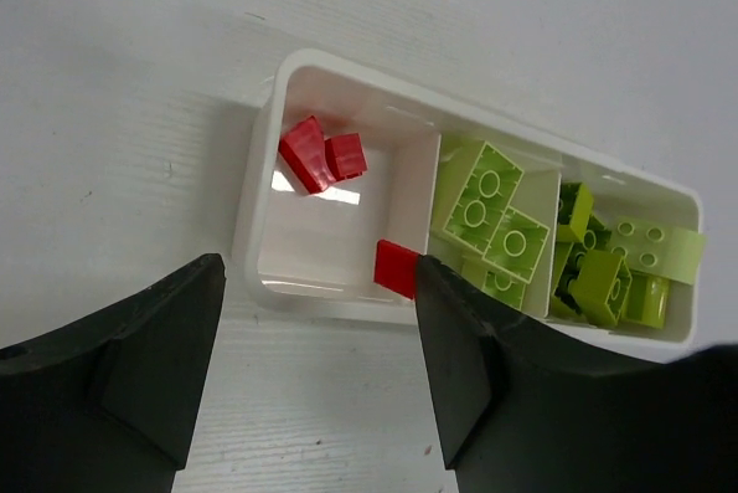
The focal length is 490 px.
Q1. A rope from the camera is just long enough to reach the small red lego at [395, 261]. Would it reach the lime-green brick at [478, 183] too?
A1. no

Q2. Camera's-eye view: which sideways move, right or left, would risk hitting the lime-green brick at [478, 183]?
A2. right

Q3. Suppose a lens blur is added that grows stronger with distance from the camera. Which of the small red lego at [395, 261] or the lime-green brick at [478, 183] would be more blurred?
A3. the lime-green brick

